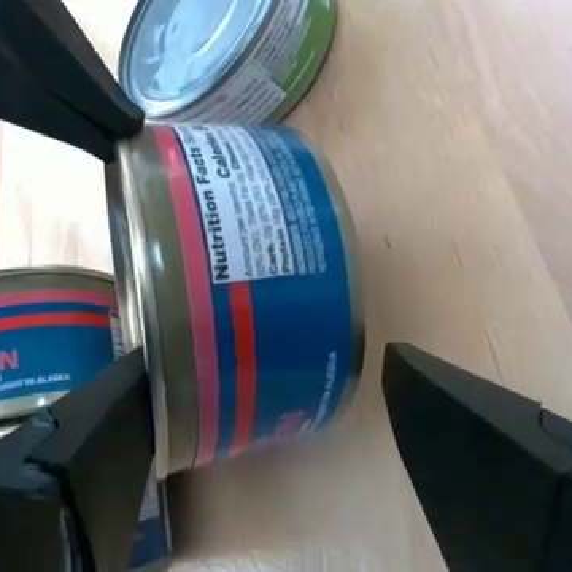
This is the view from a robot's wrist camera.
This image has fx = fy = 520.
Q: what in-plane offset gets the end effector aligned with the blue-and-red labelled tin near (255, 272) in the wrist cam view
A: Left: 0.4 cm, up: 2.5 cm
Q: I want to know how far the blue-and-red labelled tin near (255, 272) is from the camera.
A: ~9.6 cm
